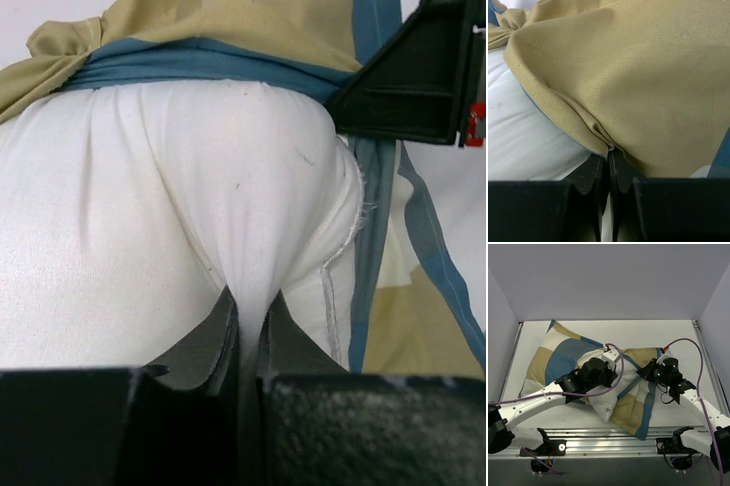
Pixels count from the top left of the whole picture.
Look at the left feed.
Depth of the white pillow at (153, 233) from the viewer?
around 17 cm

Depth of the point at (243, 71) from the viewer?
around 20 cm

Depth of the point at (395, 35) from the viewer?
around 19 cm

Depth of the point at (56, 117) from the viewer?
around 21 cm

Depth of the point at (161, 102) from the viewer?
around 19 cm

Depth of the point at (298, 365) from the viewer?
around 8 cm

